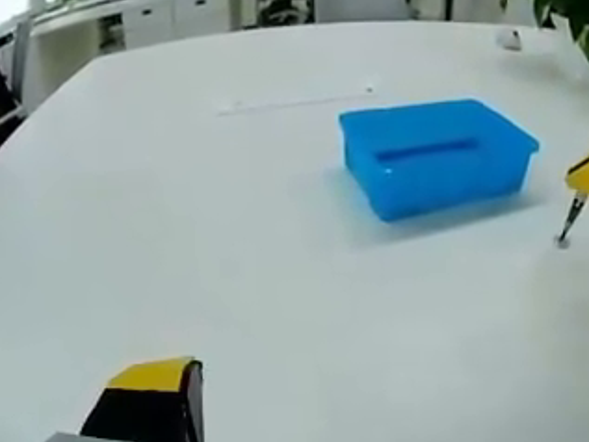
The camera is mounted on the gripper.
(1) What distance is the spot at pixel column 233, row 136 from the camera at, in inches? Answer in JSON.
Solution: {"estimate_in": 19.0}
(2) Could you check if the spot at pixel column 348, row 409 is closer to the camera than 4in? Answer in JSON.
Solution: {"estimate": false}
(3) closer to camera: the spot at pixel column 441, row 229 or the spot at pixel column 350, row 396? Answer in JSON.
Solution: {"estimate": "spot at pixel column 350, row 396"}
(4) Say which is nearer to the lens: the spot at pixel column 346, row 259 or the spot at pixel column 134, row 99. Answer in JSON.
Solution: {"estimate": "spot at pixel column 346, row 259"}
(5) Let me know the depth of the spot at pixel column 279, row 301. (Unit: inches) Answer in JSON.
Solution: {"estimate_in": 10.9}
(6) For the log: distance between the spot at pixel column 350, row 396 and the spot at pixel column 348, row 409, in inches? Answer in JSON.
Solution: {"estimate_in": 0.3}
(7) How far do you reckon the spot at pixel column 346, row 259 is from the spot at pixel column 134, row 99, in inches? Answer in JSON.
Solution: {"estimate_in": 20.9}
